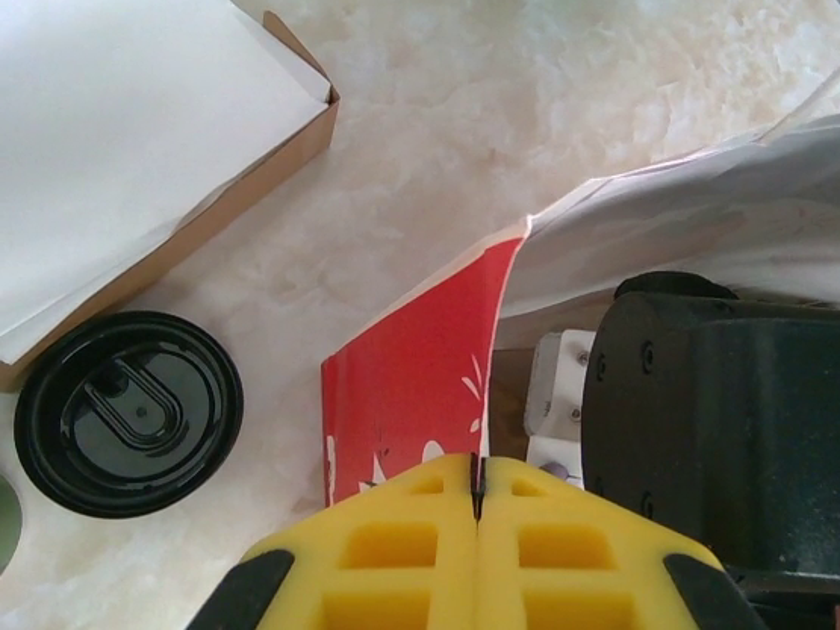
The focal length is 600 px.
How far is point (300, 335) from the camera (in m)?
0.33
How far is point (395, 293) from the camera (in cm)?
34.8
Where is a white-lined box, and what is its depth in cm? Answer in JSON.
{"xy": [123, 102], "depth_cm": 28.1}
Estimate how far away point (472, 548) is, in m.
0.07
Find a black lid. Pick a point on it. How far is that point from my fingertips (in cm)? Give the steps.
Where the fingertips would meet: pixel (479, 489), depth ≈ 9.4 cm
Black lid: pixel (129, 411), depth ≈ 27.1 cm
Forward = object depth − fingertip depth = 27.1 − 9.4 = 17.7 cm
Right of the fingertips ≈ -15.9 cm
Down from the fingertips ≈ 3.0 cm
Straight-line distance = √(forward² + right² + down²) = √(17.7² + (-15.9)² + 3.0²) = 24.0 cm
